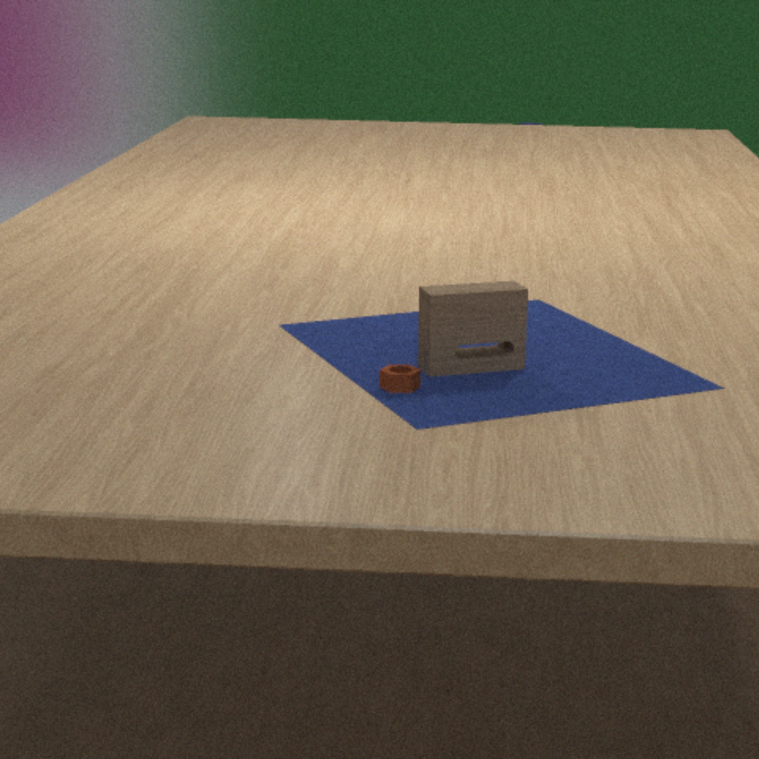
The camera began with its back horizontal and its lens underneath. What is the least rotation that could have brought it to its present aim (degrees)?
73
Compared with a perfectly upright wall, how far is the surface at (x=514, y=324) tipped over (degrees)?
0
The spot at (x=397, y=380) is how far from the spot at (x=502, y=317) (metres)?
0.101
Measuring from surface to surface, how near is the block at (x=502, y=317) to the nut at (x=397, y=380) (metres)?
0.021
